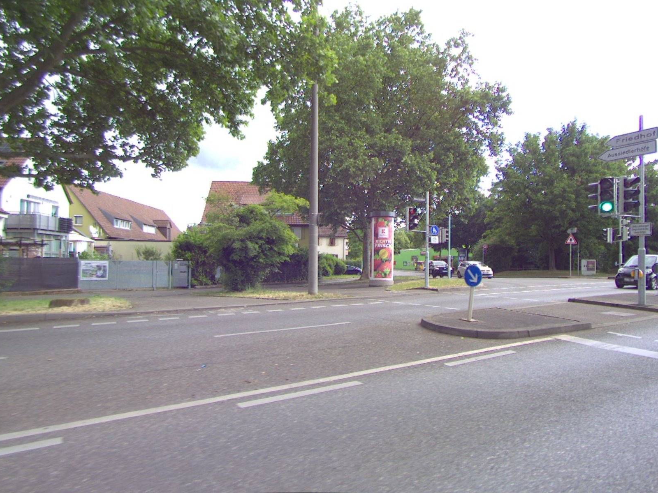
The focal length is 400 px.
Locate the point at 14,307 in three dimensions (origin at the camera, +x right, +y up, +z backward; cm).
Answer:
(-788, -148, -972)

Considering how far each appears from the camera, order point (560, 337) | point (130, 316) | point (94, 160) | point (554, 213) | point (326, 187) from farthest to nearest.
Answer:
point (554, 213)
point (326, 187)
point (94, 160)
point (130, 316)
point (560, 337)

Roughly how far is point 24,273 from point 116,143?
890 cm

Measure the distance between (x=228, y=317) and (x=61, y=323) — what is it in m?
3.43

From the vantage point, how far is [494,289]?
54.5 ft

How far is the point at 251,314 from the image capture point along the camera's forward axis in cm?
950

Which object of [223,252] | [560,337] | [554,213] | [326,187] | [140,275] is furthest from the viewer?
[554,213]

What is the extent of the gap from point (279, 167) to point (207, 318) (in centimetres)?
2106

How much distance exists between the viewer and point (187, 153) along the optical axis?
56.1 ft

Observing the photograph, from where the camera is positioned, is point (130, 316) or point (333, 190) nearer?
point (130, 316)

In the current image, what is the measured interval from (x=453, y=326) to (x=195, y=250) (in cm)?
2235

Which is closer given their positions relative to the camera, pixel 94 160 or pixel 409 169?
pixel 94 160

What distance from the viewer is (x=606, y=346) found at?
260 inches

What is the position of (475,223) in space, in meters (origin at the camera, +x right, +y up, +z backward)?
(23.30, 3.49, -66.12)

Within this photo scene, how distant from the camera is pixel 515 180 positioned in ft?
141

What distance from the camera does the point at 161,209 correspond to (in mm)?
73165

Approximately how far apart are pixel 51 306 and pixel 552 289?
1743 centimetres

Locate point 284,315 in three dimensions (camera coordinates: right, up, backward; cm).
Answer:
(-103, -153, -923)

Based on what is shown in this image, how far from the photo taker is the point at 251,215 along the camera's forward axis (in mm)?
20053

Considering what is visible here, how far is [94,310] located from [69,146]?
29.8 feet

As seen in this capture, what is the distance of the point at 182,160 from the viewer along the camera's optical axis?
691 inches

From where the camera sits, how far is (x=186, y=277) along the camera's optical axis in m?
26.1
